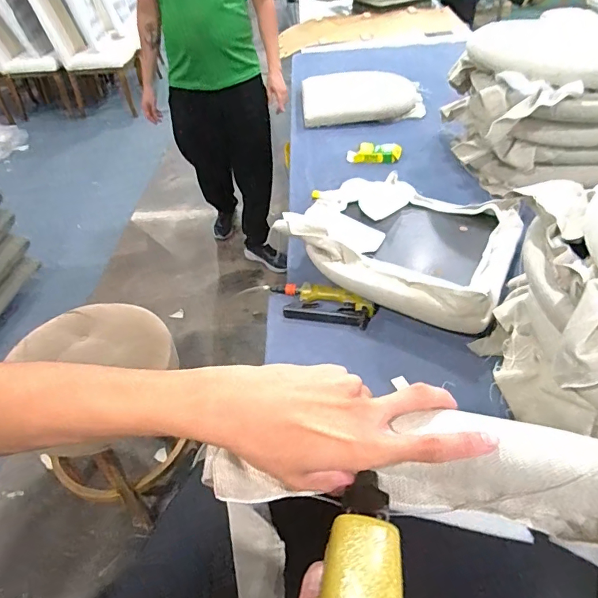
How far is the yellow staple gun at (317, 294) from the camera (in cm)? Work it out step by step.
Edges: (270, 290), (376, 306)
Real size ≈ 23.8 cm
Size in the image = sqrt((376 - 270)^2 + (306 - 290)^2) = 107 px
Focal length ≈ 450 px
Distance = focal length * real size / size in the image = 450 * 23.8 / 107 = 100.1 cm
